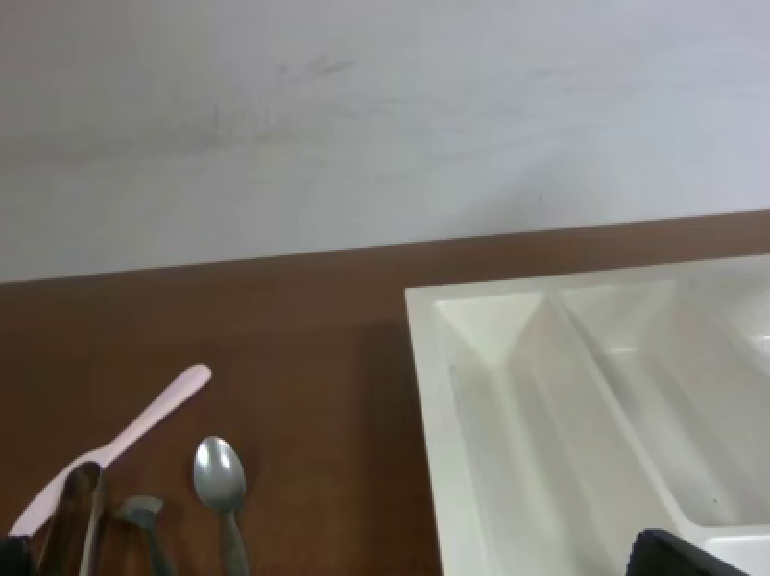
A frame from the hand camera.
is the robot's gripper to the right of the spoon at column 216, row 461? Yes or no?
yes
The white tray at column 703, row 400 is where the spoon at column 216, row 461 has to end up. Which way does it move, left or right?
right
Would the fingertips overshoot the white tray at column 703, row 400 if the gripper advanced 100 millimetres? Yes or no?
no
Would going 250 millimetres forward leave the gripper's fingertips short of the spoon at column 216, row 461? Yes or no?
no
